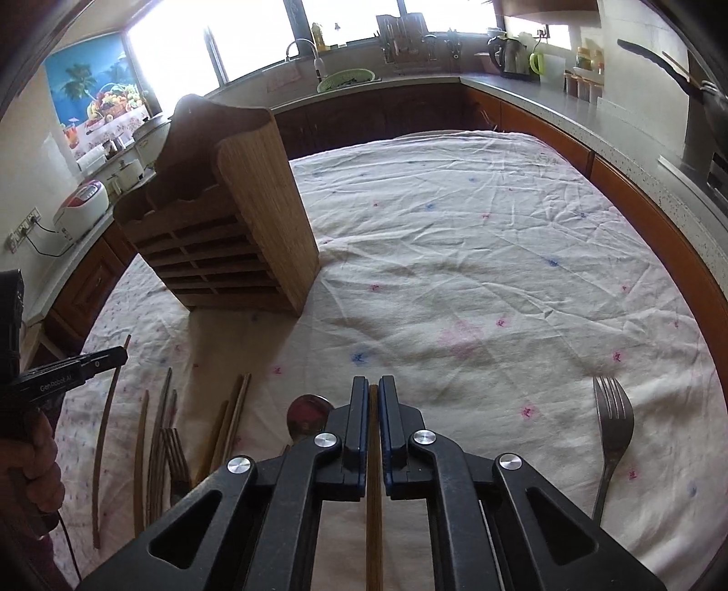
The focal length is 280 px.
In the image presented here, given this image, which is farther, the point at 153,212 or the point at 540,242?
the point at 540,242

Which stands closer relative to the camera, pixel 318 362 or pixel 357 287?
pixel 318 362

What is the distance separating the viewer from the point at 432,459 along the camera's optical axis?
6.8 cm

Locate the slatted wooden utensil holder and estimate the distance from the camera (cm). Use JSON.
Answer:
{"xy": [228, 218], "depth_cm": 14.5}

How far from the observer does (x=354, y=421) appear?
8.4 centimetres

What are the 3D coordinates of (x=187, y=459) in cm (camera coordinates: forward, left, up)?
(14.8, 13.0, -10.5)

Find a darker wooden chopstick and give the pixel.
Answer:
[374,478]

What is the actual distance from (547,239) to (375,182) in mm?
215

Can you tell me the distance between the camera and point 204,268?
7.35 inches

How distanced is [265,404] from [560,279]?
235 millimetres

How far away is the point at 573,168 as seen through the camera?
0.961 ft

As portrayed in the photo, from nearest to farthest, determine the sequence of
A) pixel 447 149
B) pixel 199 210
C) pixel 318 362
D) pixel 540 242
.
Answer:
pixel 199 210 < pixel 318 362 < pixel 540 242 < pixel 447 149

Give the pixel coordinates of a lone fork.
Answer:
[612,432]

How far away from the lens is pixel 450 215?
0.254 m

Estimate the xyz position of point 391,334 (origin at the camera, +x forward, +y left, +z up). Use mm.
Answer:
(185, -14, -15)

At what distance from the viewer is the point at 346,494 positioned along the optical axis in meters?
0.062

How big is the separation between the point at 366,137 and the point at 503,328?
4.142 feet

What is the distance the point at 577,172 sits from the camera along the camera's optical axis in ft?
0.934

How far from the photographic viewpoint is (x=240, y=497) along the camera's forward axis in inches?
1.95

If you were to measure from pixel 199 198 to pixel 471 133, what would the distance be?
1.464 feet

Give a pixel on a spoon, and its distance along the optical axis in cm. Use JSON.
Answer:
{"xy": [310, 412], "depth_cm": 14.6}
